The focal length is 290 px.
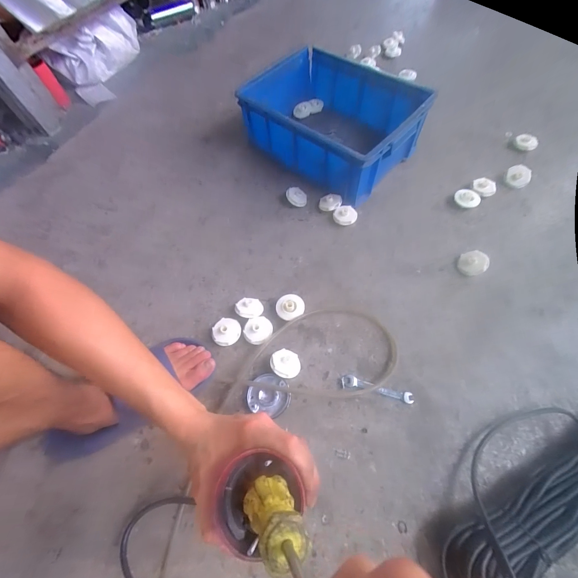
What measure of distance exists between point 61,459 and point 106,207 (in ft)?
1.859

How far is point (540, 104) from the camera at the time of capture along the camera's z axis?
89.3 cm

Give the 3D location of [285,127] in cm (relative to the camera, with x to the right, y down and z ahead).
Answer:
(-0.8, -38.8, 68.8)

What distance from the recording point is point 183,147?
87.3 centimetres

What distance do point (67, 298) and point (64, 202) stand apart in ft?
2.146

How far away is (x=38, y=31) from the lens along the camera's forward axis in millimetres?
887

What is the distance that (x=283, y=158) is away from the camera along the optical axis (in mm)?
801

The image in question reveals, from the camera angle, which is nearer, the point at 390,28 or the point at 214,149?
the point at 214,149

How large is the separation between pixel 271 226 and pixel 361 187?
0.228 meters

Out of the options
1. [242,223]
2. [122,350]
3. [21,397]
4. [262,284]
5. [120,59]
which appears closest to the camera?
[21,397]

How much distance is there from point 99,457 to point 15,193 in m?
0.788

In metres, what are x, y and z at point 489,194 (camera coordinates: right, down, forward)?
(0.495, -0.233, 0.706)

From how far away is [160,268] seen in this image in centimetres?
65.8

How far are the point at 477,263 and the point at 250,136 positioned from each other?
2.230 ft

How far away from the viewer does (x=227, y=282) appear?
0.625 metres

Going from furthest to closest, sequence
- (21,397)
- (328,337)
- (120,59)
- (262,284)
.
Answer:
(120,59) → (262,284) → (328,337) → (21,397)

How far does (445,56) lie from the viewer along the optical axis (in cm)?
96.0

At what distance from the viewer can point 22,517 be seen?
0.445 m

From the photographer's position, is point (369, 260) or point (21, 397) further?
point (369, 260)

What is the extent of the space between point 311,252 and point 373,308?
0.186m

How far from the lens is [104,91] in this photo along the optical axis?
1.052 metres

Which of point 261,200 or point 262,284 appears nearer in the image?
point 262,284

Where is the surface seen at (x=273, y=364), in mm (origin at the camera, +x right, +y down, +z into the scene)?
(-27, 134, 503)
